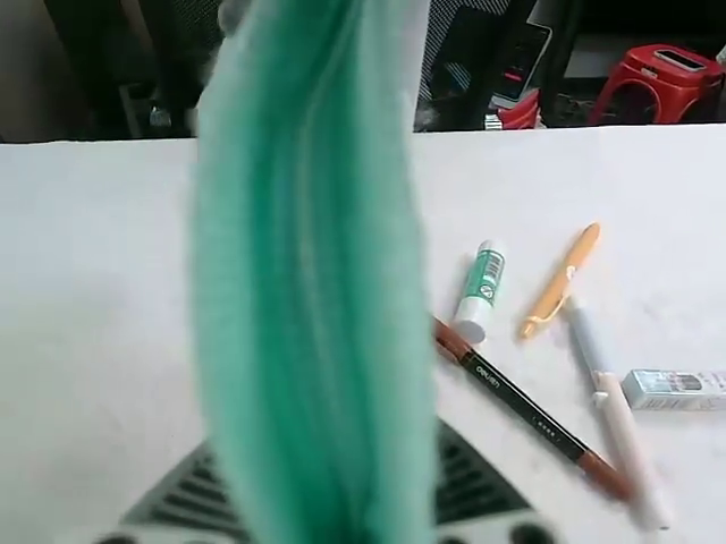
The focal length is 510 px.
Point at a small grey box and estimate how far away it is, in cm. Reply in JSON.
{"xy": [675, 388], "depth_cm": 27.6}
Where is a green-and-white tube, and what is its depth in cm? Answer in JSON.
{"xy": [482, 289], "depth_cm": 31.0}
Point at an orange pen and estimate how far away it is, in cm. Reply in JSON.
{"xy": [559, 282], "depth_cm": 34.0}
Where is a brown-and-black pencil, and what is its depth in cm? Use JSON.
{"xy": [528, 415], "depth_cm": 26.3}
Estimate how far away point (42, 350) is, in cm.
27.2
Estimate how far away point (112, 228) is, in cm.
34.6
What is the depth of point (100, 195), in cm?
37.0
